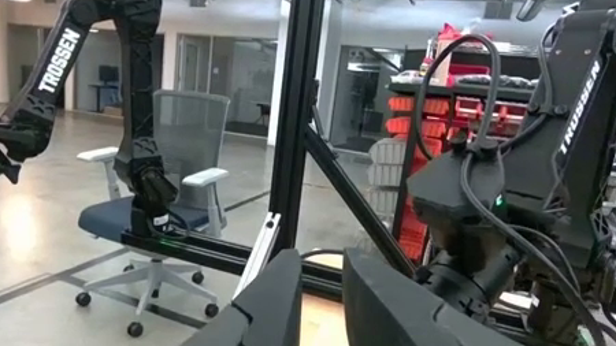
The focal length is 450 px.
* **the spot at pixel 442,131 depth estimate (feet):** 7.7
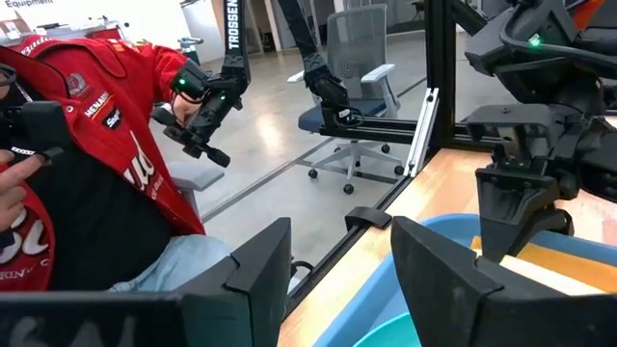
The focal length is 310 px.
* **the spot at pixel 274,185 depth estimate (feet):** 7.7
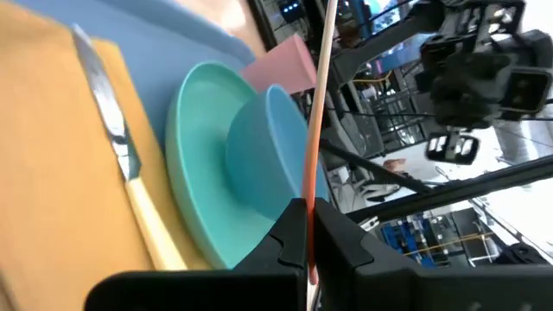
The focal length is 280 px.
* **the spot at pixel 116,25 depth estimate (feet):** 0.8
